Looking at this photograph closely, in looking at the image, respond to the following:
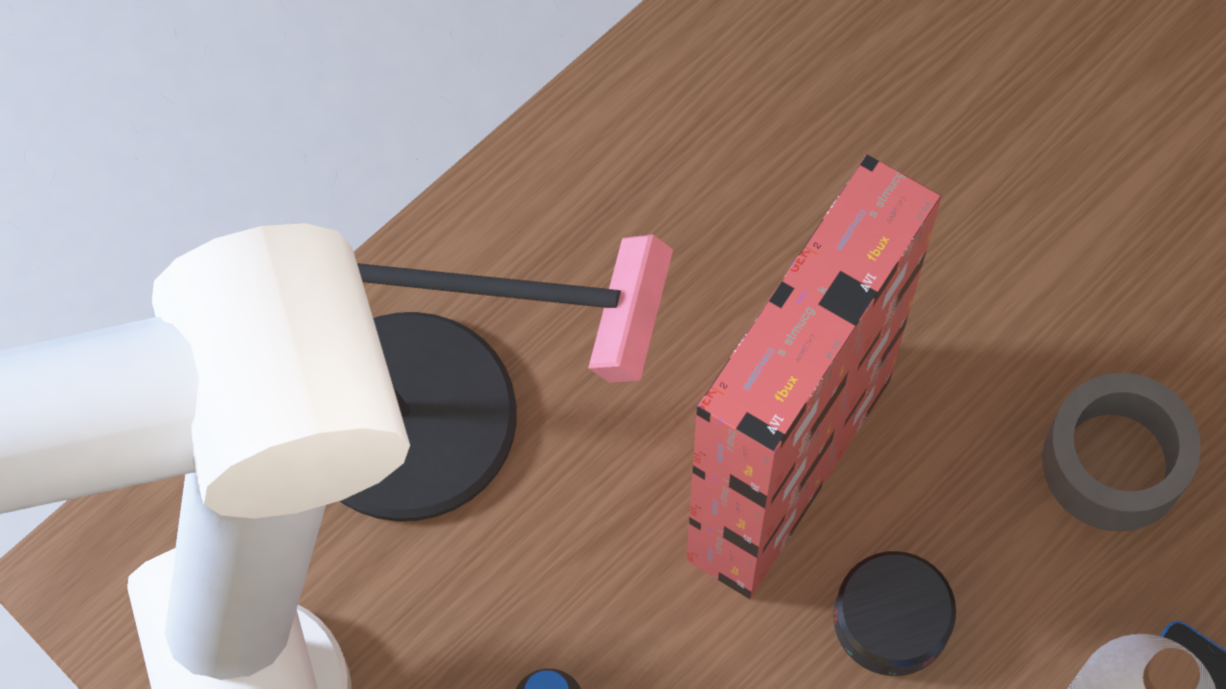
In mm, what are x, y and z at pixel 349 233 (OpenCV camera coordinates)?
(-310, -131, 2778)

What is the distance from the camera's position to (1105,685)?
1424 millimetres

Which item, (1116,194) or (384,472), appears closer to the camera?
(384,472)

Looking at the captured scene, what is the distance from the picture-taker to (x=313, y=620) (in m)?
1.67

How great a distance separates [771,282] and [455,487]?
0.956 ft

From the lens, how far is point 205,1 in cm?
289.6

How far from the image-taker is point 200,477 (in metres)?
1.14

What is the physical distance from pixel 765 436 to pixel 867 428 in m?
0.36

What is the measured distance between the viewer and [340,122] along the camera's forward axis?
283.2 cm

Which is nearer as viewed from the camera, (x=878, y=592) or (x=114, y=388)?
(x=114, y=388)

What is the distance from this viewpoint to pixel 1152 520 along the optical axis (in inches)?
67.69

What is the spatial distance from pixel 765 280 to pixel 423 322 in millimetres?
262

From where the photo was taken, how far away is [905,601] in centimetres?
167.5

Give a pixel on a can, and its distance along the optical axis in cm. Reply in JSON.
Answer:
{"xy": [895, 613], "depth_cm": 167.2}

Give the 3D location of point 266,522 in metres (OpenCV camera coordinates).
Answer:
(-0.182, 0.094, 1.245)

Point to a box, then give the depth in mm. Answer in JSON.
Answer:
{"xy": [805, 375], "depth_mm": 1428}

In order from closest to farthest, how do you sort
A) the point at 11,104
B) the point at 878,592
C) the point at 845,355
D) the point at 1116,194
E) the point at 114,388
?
the point at 114,388 < the point at 845,355 < the point at 878,592 < the point at 1116,194 < the point at 11,104

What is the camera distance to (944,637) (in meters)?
1.67

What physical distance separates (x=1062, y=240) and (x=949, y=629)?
1.100ft
